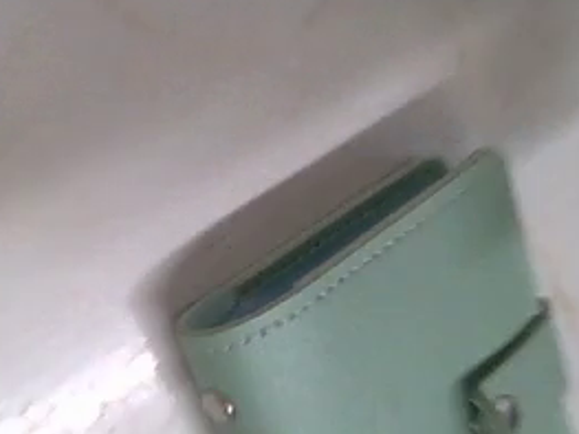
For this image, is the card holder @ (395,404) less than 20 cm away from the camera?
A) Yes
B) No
A)

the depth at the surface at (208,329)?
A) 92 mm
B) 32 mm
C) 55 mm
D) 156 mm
D)

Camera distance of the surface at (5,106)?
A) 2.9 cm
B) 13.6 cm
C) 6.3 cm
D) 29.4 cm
B)

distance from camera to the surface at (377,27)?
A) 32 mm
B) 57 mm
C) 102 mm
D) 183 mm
D)

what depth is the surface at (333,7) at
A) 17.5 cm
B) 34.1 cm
A)

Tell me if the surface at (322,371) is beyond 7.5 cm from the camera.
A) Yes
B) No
A)

